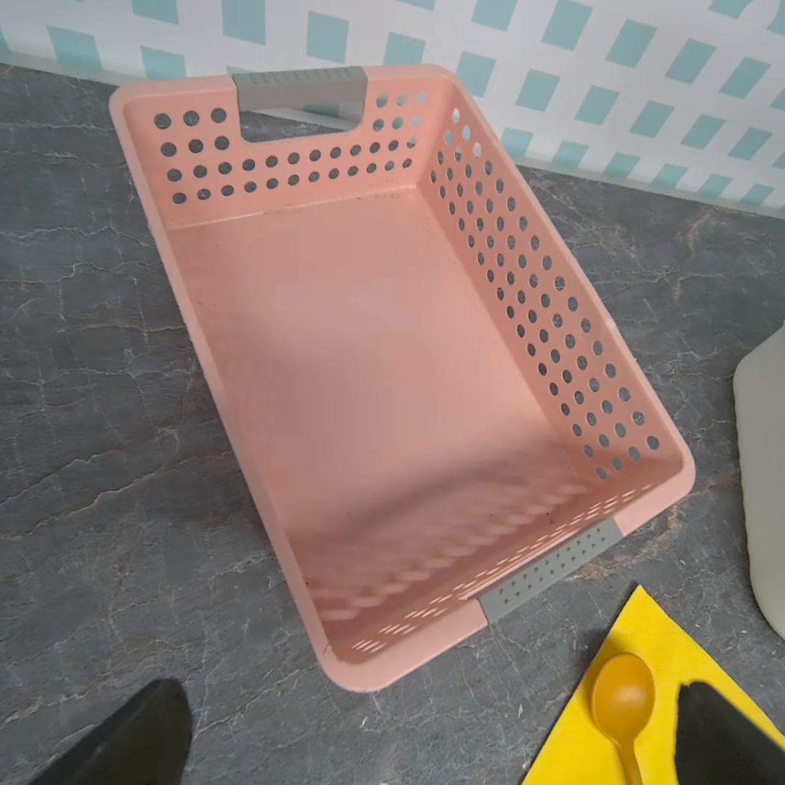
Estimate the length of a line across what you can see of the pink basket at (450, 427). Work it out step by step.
Real size ≈ 29.6 cm
Opposite edges: (307, 71), (522, 600)
Apparent size = √((522 − 307)² + (600 − 71)²) = 571 px
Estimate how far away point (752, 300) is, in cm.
46.5
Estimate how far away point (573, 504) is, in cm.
31.8
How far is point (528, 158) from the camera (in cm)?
49.0
